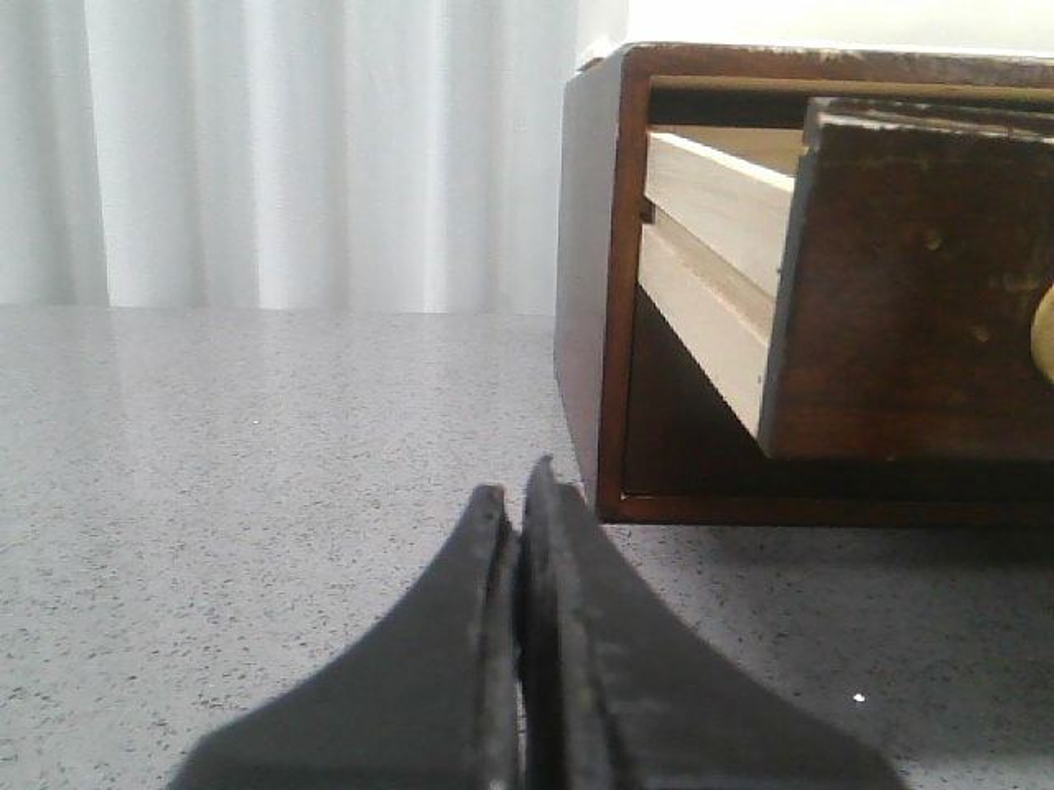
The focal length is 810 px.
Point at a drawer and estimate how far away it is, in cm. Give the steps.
Position in the image: (850, 270)
Edges: (845, 99), (845, 456)
Span in pixels = 456 - 99 = 357 px
Real span ≈ 7.9 cm
Depth = focal length * real span / span in pixels = 810 * 7.9 / 357 = 17.9 cm
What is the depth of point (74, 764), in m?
0.229
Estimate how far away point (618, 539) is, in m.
0.363
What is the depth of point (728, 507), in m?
0.375
